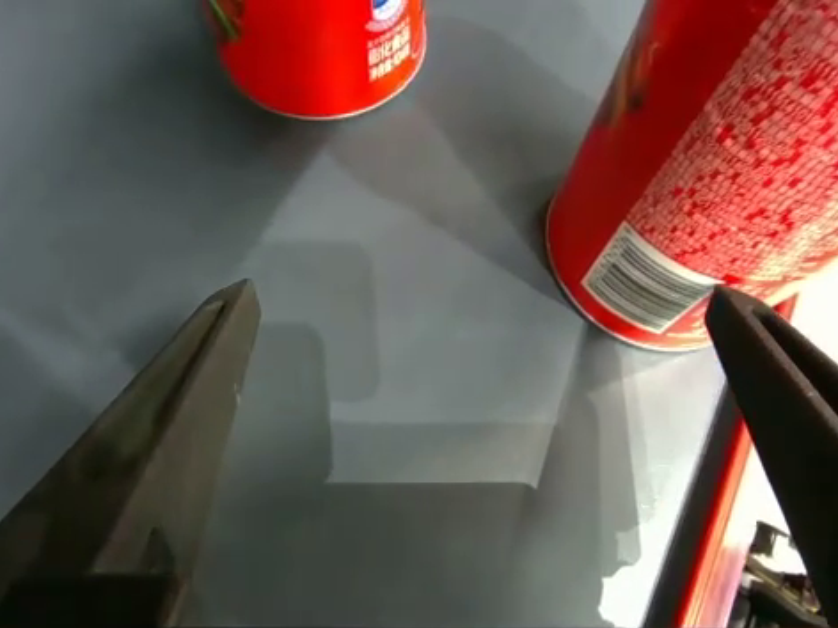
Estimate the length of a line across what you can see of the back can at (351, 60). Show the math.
Physical span: about 6.2 cm
Endpoints: (221, 60), (423, 60)
Apparent span = 423 - 221 = 202 px
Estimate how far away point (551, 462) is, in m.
0.151
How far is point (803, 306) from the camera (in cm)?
17.2
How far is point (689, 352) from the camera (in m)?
0.165
